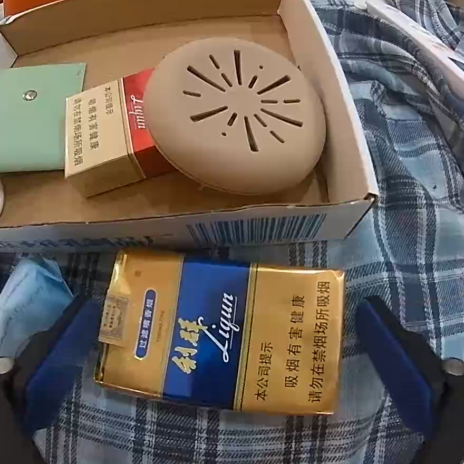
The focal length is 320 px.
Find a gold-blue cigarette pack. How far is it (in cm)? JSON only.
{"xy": [223, 330], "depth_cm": 10.4}
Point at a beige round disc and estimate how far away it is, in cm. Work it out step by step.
Location: (239, 114)
Edges: (145, 89), (325, 143)
Span in the image = √((325 − 145)² + (143 − 89)²) = 188 px
Physical span ≈ 7.8 cm
Distance = focal length × physical span / span in the image = 320 × 7.8 / 188 = 13.3 cm
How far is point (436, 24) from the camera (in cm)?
20.5
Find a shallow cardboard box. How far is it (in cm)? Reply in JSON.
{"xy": [350, 146], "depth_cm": 11.6}
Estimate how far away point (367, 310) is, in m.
0.100
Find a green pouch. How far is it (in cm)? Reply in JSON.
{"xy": [23, 125], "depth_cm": 15.4}
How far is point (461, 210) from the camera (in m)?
0.132
